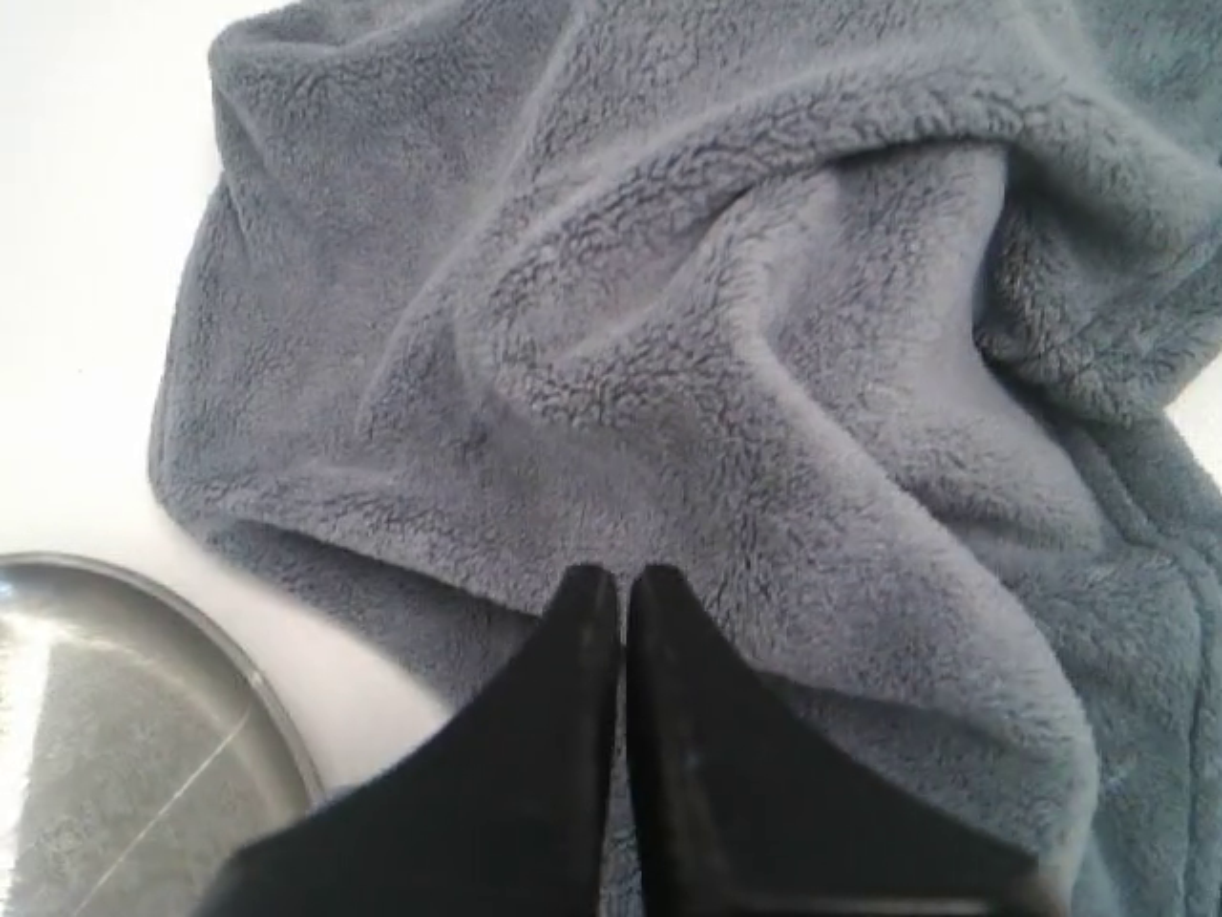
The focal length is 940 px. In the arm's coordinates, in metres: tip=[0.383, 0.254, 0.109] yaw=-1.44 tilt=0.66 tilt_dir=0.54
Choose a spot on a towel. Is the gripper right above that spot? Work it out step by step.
Towel: pixel (816, 304)
Spot straight below the gripper: (747, 669)
Error right in the image ≈ 0.024 m
Error up in the image ≈ 0.065 m
Image right, in the arm's axes = (cos(yaw), sin(yaw)) = (cos(-1.44), sin(-1.44)) = (0.130, -0.991)
Image up, in the arm's axes = (-sin(yaw), cos(yaw)) = (0.991, 0.130)
Move = error right × image right + error up × image up = 0.024 × (0.130, -0.991) + 0.065 × (0.991, 0.130) = (0.068, -0.015) m
Goal = tip + move = (0.383, 0.254) + (0.068, -0.015) = (0.451, 0.239) m
Length of the move = √(0.068² + (-0.015)²) = 0.070 m
Lined up (within 0.02 m)? 0.070 ≥ 0.02, so no
